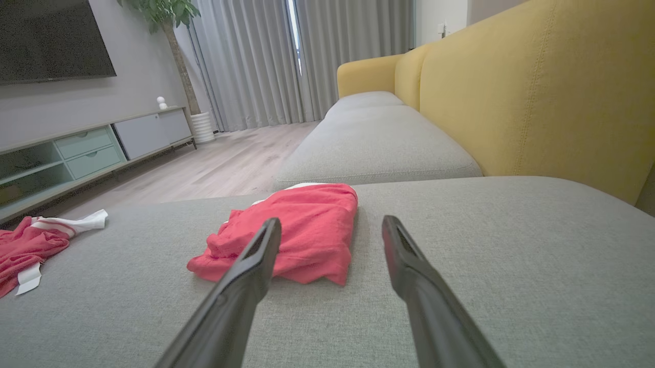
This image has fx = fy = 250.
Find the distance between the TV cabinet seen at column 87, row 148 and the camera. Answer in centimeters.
about 178.9 cm
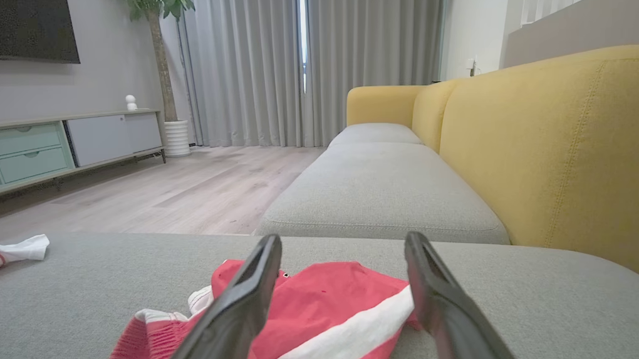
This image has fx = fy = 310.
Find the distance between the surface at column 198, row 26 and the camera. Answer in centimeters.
about 377.3 cm
